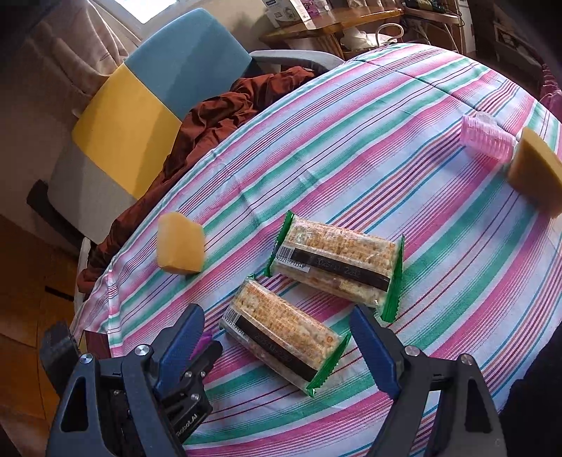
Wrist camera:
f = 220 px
Input: In this picture, how far from the camera is the spot at [204, 69]? [millimeters] A rough figure will do.
Output: 558 millimetres
Input: distance from camera to the spot at [393, 355]? [millimeters] A rough figure will do.
Output: 67 millimetres
Input: I'm wondering how far the spot at [290, 235] is from the spot at [170, 190]. [millimeters] A rough figure will do.
Output: 299 millimetres
